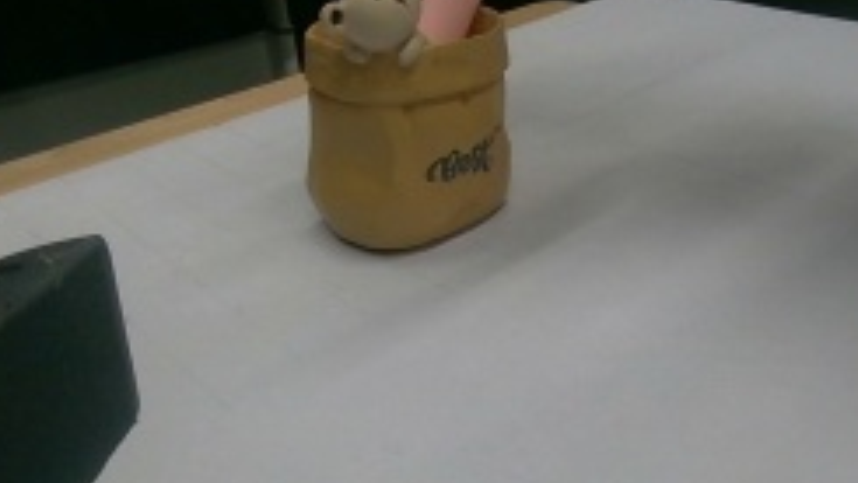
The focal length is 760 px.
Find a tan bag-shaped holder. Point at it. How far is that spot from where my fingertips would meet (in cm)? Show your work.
Where the fingertips would meet: at (504, 280), depth ≈ 10.8 cm
Tan bag-shaped holder: at (411, 145), depth ≈ 27.5 cm
Forward = object depth - fingertip depth = 27.5 - 10.8 = 16.7 cm
Right of the fingertips ≈ -2.6 cm
Down from the fingertips ≈ -5.6 cm
Straight-line distance = √(forward² + right² + down²) = √(16.7² + (-2.6)² + (-5.6)²) = 17.8 cm
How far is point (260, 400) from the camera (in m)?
0.232
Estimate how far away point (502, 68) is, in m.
0.290
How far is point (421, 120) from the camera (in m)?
0.272
